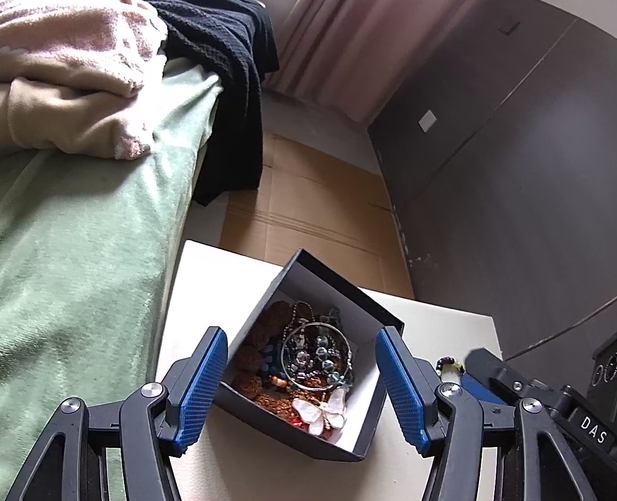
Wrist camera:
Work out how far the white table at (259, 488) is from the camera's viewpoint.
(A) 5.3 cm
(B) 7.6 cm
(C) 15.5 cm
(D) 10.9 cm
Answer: (C) 15.5 cm
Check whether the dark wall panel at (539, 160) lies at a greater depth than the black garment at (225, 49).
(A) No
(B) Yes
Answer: (B) Yes
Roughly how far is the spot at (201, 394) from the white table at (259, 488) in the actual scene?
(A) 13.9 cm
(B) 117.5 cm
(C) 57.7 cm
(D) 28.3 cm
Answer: (A) 13.9 cm
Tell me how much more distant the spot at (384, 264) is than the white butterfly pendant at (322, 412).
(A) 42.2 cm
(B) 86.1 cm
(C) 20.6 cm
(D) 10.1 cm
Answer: (B) 86.1 cm
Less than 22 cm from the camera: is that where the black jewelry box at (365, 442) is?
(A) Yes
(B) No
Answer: (A) Yes
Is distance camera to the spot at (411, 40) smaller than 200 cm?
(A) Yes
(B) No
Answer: (A) Yes
